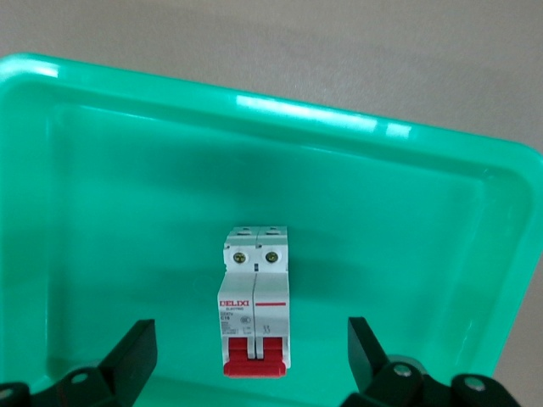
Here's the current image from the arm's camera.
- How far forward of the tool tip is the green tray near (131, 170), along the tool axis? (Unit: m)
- 0.060 metres from the fingertips.
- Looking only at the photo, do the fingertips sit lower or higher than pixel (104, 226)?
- In the photo, the fingertips appear lower than pixel (104, 226).
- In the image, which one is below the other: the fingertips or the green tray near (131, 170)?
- In the image, the fingertips are below the green tray near (131, 170).
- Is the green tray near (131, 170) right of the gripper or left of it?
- I'm going with left.
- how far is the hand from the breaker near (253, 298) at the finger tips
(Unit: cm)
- 1.4 centimetres, roughly.
